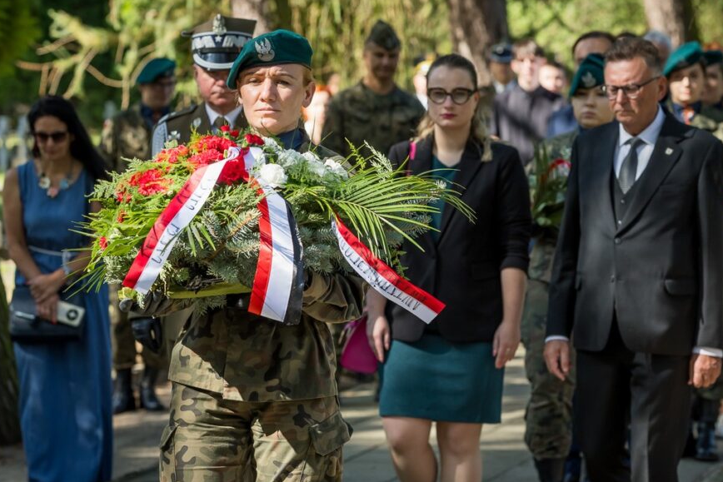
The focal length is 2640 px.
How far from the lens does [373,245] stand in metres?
8.14

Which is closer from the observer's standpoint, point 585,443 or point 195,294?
point 195,294

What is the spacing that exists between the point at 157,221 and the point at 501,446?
31.5ft

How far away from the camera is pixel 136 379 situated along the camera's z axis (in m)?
21.9

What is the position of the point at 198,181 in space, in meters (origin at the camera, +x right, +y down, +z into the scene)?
(-0.47, -0.17, 7.68)

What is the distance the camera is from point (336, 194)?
8.16 meters

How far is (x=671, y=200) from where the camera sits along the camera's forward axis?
1098cm

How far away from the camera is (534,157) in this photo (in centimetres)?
1447

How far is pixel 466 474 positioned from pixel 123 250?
407 centimetres

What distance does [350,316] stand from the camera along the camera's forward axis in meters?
8.45

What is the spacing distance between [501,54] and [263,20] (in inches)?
215

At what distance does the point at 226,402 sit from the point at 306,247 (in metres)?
0.61

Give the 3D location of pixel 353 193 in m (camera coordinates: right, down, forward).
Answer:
(-0.02, -0.15, 8.18)

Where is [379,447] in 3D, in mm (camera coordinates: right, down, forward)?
(113, 1308, 16699)

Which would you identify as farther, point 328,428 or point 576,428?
point 576,428

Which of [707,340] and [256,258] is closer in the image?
[256,258]

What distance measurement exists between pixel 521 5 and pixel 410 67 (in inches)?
687

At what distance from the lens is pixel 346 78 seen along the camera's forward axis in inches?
1295

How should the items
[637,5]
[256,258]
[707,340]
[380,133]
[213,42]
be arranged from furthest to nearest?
[637,5] > [380,133] > [213,42] > [707,340] > [256,258]

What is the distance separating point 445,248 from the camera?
37.8ft

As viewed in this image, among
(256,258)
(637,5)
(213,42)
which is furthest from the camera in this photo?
(637,5)

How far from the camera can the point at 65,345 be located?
14803 mm

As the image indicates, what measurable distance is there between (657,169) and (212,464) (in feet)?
11.2
